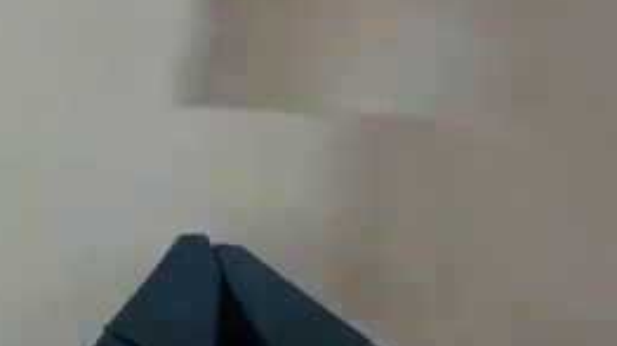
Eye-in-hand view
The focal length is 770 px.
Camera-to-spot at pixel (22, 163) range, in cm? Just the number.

12.1

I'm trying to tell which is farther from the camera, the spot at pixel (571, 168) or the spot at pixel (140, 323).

spot at pixel (571, 168)

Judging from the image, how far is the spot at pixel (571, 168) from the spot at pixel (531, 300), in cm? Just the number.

2.0

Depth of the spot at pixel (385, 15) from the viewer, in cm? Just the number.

12.8

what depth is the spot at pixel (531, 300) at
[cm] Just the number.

11.0

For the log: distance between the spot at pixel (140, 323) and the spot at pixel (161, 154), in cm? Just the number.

4.9

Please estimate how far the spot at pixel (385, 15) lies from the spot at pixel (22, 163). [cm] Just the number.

6.4

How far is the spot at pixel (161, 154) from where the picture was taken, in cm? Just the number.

12.0

